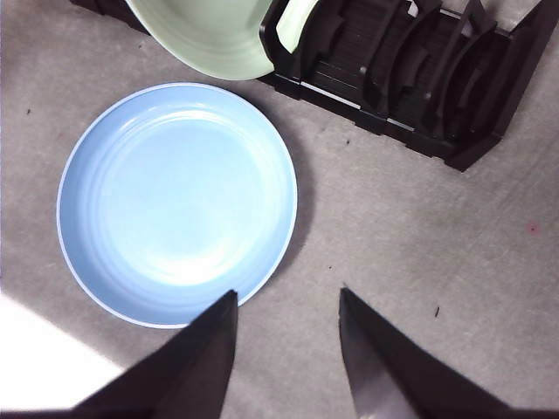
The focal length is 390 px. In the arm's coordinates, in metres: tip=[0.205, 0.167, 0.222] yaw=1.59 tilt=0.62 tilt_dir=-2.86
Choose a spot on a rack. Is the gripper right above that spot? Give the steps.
Rack: pixel (411, 78)
Where the gripper would land: (330, 300)
Gap right in the picture ~ 0.069 m
Gap up in the picture ~ 0.177 m
Picture right, in the arm's axes = (cos(yaw), sin(yaw)) = (cos(1.59), sin(1.59)) = (-0.019, 1.000)
Picture up, in the arm's axes = (-sin(yaw), cos(yaw)) = (-1.000, -0.019)
Move = gap right * picture right + gap up * picture up = 0.069 * (-0.019, 1.000) + 0.177 * (-1.000, -0.019) = (-0.178, 0.066) m
Goal = tip + move = (0.205, 0.167) + (-0.178, 0.066) = (0.027, 0.233) m
Distance to move = sqrt((-0.178)**2 + 0.066**2) = 0.190 m
Lined up (within 0.02 m)? 0.190 >= 0.02, so no
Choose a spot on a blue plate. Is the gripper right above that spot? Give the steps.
Blue plate: pixel (175, 201)
Where the gripper would land: (330, 300)
Gap right in the picture ~ -0.132 m
Gap up in the picture ~ 0.083 m
Picture right, in the arm's axes = (cos(yaw), sin(yaw)) = (cos(1.59), sin(1.59)) = (-0.019, 1.000)
Picture up, in the arm's axes = (-sin(yaw), cos(yaw)) = (-1.000, -0.019)
Move = gap right * picture right + gap up * picture up = -0.132 * (-0.019, 1.000) + 0.083 * (-1.000, -0.019) = (-0.080, -0.134) m
Goal = tip + move = (0.205, 0.167) + (-0.080, -0.134) = (0.125, 0.033) m
Distance to move = sqrt((-0.080)**2 + (-0.134)**2) = 0.156 m
Lined up (within 0.02 m)? 0.156 >= 0.02, so no
